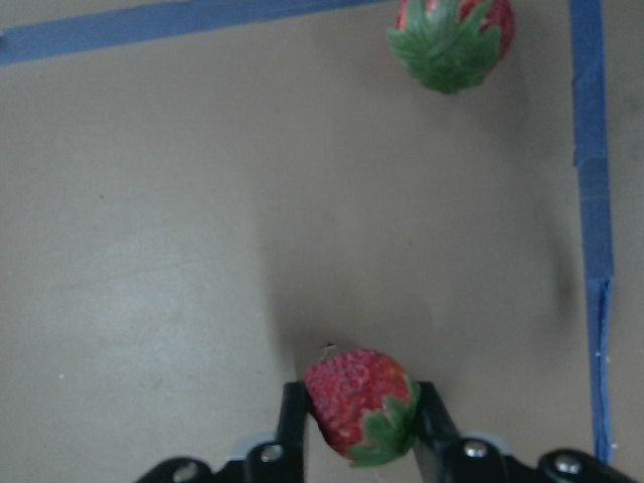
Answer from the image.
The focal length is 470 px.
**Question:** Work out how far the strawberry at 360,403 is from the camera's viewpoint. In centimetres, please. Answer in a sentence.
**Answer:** The camera is separated from the strawberry at 360,403 by 13.0 centimetres.

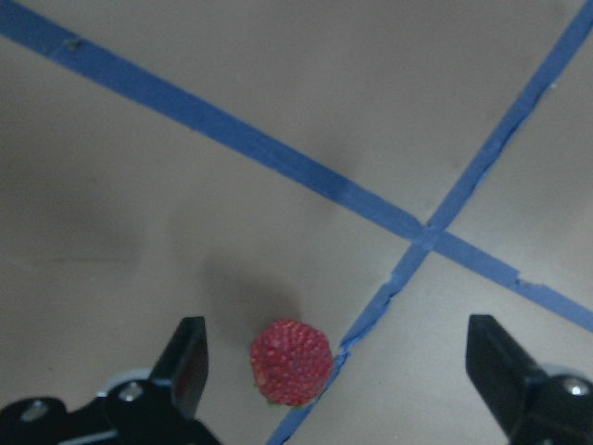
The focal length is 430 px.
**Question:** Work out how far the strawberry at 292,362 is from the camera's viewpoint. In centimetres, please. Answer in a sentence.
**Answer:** The camera is separated from the strawberry at 292,362 by 15.1 centimetres.

